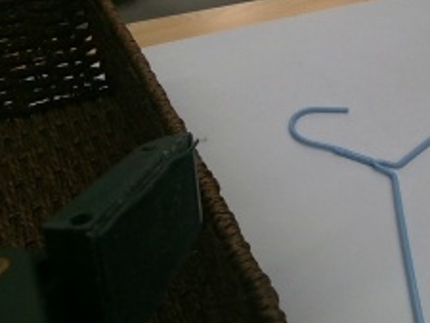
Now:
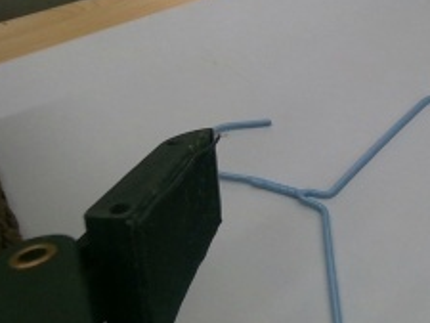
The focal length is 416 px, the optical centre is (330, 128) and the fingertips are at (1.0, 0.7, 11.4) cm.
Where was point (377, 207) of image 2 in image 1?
out of view
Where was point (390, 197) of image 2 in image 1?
out of view
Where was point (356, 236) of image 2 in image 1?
[421, 198]
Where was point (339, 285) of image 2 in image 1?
[408, 231]
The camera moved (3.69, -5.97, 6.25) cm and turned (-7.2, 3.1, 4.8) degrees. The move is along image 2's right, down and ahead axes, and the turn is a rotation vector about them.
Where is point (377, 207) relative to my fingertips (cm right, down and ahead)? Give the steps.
Same point in image 1: out of view, so can't triangulate
Depth: about 27.1 cm
Right of the camera = (x - centre x) * depth / focal length = (377 - 330) * 27.1 / 416 = 3.1 cm
Down from the camera = (y - centre y) * depth / focal length = (207 - 128) * 27.1 / 416 = 5.1 cm
From the fingertips = (right, down, depth) - fingertips = (3.1, 5.1, 27.1) - (1.0, 0.7, 11.4) = (2.1, 4.4, 15.7) cm
Between the fingers? no
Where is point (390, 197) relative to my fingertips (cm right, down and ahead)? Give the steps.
Same point in image 1: out of view, so can't triangulate
Depth: about 27.7 cm
Right of the camera = (x - centre x) * depth / focal length = (390 - 330) * 27.7 / 416 = 4.0 cm
Down from the camera = (y - centre y) * depth / focal length = (197 - 128) * 27.7 / 416 = 4.6 cm
From the fingertips = (right, down, depth) - fingertips = (4.0, 4.6, 27.7) - (1.0, 0.7, 11.4) = (3.0, 3.9, 16.3) cm
Between the fingers? no
